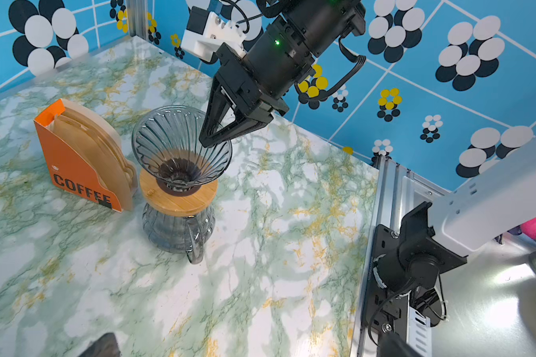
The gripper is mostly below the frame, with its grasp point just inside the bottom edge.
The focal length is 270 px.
[request] What's the forward offset of the handle @ (195, 254) from the fingertips along the tool axis?
[reply] about 25.4cm
[request] Looking at the image, is the handle @ (195, 254) situated on the gripper's left or right?
[reply] left
